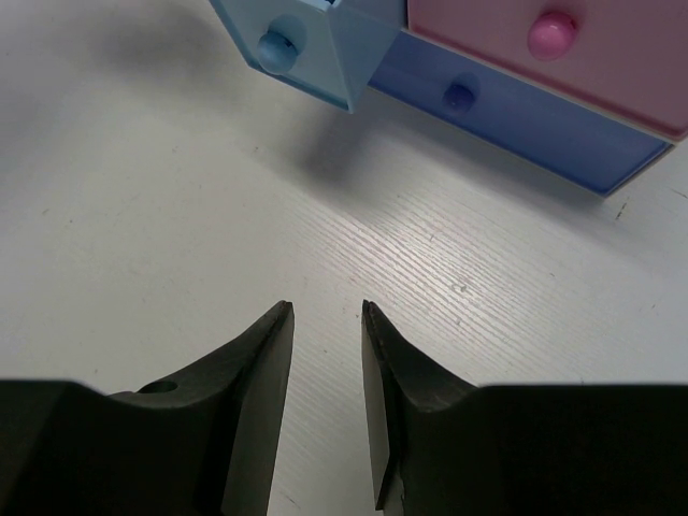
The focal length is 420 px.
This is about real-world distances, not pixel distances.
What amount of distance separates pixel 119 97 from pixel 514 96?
32.0cm

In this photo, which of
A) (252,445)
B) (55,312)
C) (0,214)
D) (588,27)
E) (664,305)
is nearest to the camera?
(252,445)

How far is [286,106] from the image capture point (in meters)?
0.332

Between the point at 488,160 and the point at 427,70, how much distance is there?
76 millimetres

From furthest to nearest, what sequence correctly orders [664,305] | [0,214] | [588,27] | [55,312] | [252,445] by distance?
[0,214] → [55,312] → [664,305] → [588,27] → [252,445]

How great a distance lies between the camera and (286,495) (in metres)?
0.274

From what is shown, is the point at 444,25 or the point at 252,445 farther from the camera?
the point at 444,25

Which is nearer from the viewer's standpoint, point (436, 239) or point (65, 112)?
point (436, 239)

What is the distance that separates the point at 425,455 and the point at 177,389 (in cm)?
4.3

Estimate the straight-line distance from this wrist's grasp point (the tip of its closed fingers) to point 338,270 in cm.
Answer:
15.0

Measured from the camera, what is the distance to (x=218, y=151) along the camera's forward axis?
33.4 cm

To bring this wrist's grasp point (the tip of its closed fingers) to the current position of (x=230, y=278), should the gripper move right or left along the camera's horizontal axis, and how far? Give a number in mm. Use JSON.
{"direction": "left", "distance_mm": 78}

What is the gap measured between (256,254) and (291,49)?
0.151 m

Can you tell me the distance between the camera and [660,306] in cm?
26.0

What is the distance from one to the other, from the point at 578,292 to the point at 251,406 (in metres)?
0.251

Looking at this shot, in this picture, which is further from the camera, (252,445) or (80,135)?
(80,135)

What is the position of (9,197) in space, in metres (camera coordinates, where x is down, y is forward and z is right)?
(-0.058, 0.360, -0.290)

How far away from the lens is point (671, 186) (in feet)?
0.894

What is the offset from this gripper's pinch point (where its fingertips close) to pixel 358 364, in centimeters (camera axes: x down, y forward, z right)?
(5.1, 13.4, 1.6)

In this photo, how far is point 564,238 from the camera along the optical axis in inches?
10.92

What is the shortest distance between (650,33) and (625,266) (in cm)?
15.2

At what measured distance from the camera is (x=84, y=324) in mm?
324

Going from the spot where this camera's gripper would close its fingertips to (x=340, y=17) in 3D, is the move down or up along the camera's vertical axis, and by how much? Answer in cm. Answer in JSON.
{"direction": "up", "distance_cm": 11.7}

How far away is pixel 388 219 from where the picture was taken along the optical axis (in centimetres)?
30.0

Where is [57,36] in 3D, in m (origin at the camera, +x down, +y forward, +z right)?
(-0.213, 0.388, -0.267)

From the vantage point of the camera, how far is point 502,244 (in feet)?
0.930

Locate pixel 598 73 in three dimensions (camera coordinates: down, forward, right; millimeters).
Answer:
(-87, 190, 116)
